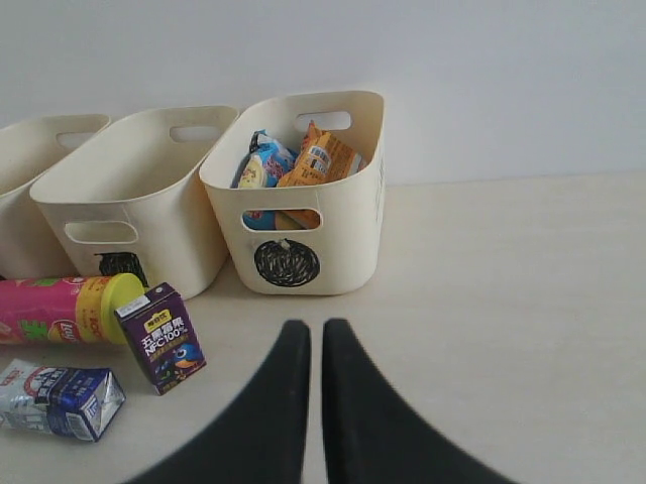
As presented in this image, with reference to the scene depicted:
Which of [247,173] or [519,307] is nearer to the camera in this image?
[519,307]

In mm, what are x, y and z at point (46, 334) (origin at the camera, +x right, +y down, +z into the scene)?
(-271, 113, 496)

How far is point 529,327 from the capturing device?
455mm

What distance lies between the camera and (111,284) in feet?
1.599

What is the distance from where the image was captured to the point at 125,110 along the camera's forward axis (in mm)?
700

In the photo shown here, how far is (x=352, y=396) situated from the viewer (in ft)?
0.269

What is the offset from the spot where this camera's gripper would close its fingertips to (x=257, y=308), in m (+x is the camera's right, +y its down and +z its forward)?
(-0.067, 0.062, 0.411)

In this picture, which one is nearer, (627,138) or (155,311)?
(155,311)

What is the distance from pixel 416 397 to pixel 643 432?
6.33 inches

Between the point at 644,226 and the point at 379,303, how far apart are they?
30.9 centimetres

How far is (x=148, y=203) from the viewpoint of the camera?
0.467 metres

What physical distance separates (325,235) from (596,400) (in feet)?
0.842

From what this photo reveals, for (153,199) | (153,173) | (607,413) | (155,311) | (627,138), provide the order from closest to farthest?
(607,413) → (155,311) → (153,199) → (627,138) → (153,173)

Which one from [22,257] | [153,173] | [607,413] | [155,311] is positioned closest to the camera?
[607,413]

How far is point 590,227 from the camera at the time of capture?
56.3 cm

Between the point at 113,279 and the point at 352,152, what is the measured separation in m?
0.310

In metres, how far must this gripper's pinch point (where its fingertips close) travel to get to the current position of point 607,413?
0.350

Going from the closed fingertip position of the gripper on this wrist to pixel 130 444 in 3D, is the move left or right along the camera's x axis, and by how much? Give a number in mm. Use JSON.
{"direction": "left", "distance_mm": 156}

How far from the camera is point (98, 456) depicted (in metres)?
0.409

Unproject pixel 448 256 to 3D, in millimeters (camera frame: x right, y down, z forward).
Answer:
(142, 41, 557)

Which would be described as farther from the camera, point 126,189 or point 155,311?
point 126,189

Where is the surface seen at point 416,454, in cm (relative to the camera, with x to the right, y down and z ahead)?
(1.2, 3.1, 6.5)

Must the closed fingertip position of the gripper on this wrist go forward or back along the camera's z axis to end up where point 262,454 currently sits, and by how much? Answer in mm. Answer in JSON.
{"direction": "back", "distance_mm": 56}

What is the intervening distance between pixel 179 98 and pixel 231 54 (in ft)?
0.332

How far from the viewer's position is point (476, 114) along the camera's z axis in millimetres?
627

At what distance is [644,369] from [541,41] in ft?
1.188

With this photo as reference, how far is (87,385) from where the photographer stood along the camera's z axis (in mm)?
416
